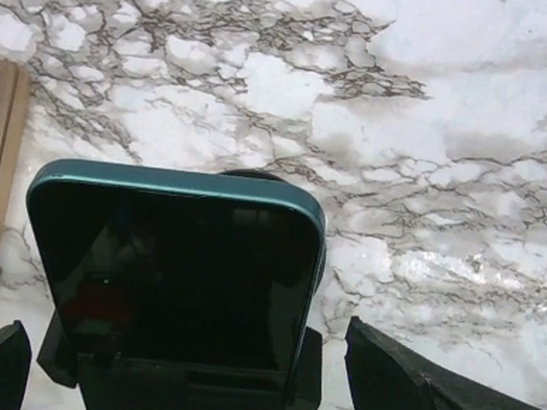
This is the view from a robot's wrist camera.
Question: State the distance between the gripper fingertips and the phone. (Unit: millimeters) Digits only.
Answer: 19

